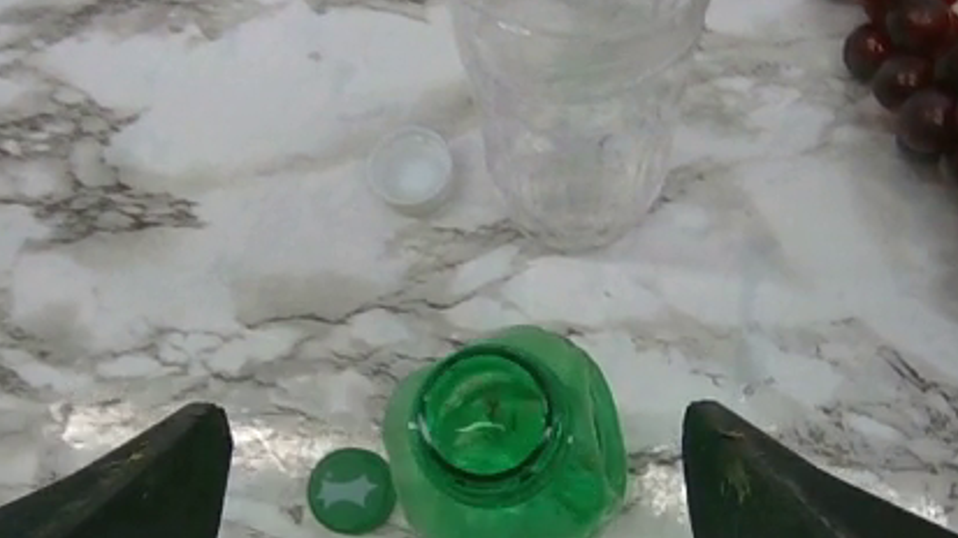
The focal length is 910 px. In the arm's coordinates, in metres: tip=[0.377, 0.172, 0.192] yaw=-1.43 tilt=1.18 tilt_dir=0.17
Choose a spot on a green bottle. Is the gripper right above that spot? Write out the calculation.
Green bottle: pixel (506, 451)
Spot straight below the gripper: (468, 448)
Gap right in the picture ≈ 0.007 m
Gap up in the picture ≈ 0.000 m
Picture right, in the arm's axes = (cos(yaw), sin(yaw)) = (cos(-1.43), sin(-1.43)) = (0.140, -0.990)
Picture up, in the arm's axes = (-sin(yaw), cos(yaw)) = (0.990, 0.140)
Move = gap right · picture right + gap up · picture up = 0.007 · (0.140, -0.990) + 0.000 · (0.990, 0.140) = (0.001, -0.007) m
New position = tip + move = (0.377, 0.172) + (0.001, -0.007) = (0.378, 0.165) m
Distance to move = √(0.001² + (-0.007)²) = 0.007 m
Lined up (within 0.02 m)? 0.007 < 0.02, so yes
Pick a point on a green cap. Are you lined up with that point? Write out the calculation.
Green cap: pixel (351, 492)
Spot straight below the gripper: (468, 448)
Gap right in the picture ≈ -0.056 m
Gap up in the picture ≈ 0.008 m, after correcting for the viewing angle (in raw pixels, the point is below the landing spot)
Picture right, in the arm's axes = (cos(yaw), sin(yaw)) = (cos(-1.43), sin(-1.43)) = (0.140, -0.990)
Picture up, in the arm's axes = (-sin(yaw), cos(yaw)) = (0.990, 0.140)
Move = gap right · picture right + gap up · picture up = -0.056 · (0.140, -0.990) + 0.008 · (0.990, 0.140) = (0.000, 0.057) m
New position = tip + move = (0.377, 0.172) + (0.000, 0.057) = (0.377, 0.229) m
Distance to move = √(0.000² + 0.057²) = 0.057 m
Lined up (within 0.02 m)? 0.057 ≥ 0.02, so no
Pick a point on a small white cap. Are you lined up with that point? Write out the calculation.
Small white cap: pixel (407, 163)
Spot straight below the gripper: (468, 448)
Gap right in the picture ≈ -0.039 m
Gap up in the picture ≈ 0.131 m
Picture right, in the arm's axes = (cos(yaw), sin(yaw)) = (cos(-1.43), sin(-1.43)) = (0.140, -0.990)
Picture up, in the arm's axes = (-sin(yaw), cos(yaw)) = (0.990, 0.140)
Move = gap right · picture right + gap up · picture up = -0.039 · (0.140, -0.990) + 0.131 · (0.990, 0.140) = (0.124, 0.057) m
New position = tip + move = (0.377, 0.172) + (0.124, 0.057) = (0.501, 0.229) m
Distance to move = √(0.124² + 0.057²) = 0.136 m
Lined up (within 0.02 m)? 0.136 ≥ 0.02, so no
